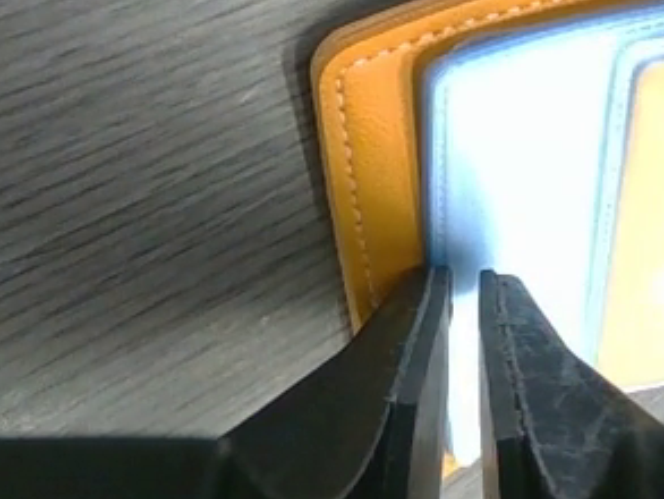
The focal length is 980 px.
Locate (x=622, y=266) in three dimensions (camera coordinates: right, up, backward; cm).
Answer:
(4.7, -0.3, -15.6)

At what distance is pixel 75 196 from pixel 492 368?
0.049 metres

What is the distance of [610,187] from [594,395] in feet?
0.193

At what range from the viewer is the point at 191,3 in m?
0.103

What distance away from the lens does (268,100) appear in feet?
0.381

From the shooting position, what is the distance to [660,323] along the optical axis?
6.61 inches

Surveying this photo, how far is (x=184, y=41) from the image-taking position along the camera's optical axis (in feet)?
0.345

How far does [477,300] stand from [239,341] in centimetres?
3.7

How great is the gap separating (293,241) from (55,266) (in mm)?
32

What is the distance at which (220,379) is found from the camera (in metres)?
0.139

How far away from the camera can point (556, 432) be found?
3.23 inches

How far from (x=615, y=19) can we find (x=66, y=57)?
2.67 inches

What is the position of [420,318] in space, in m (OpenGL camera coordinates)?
(0.011, -0.008, -0.119)

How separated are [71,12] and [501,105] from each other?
56 millimetres

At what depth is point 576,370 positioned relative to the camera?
0.097 meters

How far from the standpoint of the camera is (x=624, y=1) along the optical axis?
0.125 metres

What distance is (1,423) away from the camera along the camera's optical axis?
12.0 cm

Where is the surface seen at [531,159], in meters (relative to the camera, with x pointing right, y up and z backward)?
(0.028, 0.013, -0.134)
